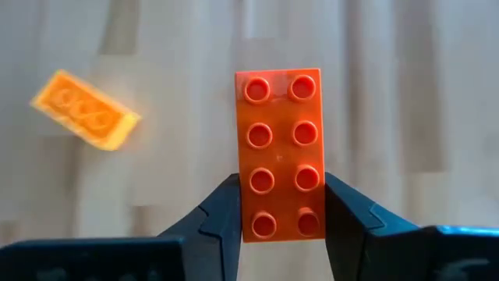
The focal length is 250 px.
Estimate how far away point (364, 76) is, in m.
0.223
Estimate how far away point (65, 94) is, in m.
0.190
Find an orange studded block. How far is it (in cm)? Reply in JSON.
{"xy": [277, 94], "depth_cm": 9.1}
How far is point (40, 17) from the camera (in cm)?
21.8
